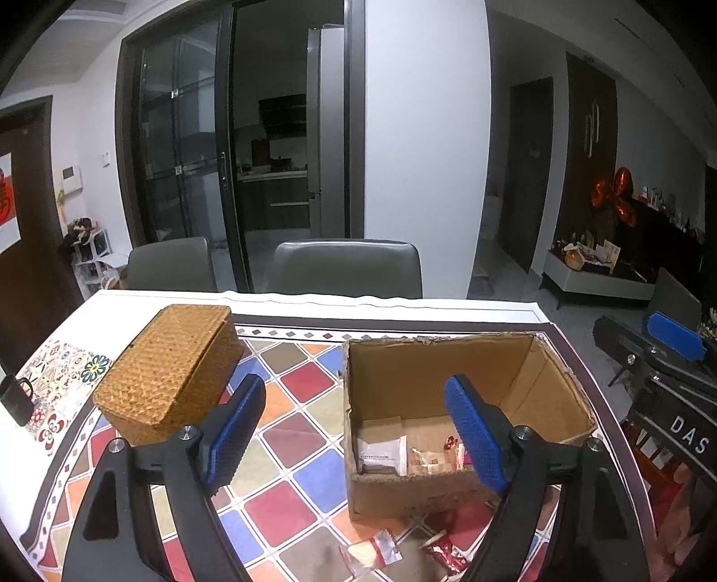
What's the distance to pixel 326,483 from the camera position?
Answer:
0.9 ft
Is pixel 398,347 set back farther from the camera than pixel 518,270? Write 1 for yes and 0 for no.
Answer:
0
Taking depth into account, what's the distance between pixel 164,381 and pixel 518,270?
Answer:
9.9 ft
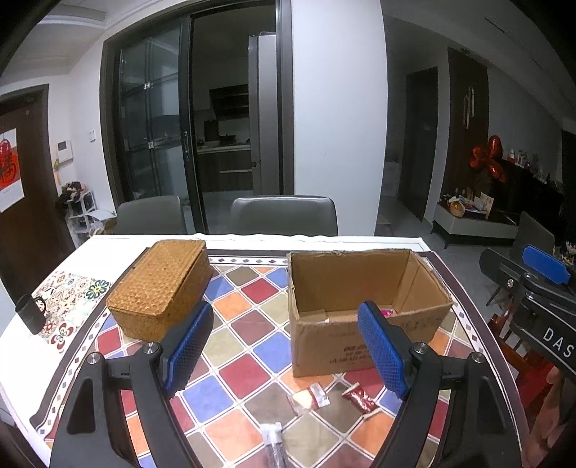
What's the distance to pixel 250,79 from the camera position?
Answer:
4.1 ft
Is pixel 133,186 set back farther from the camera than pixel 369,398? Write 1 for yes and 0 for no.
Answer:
1
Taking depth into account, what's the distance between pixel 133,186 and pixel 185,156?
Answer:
2.1 ft
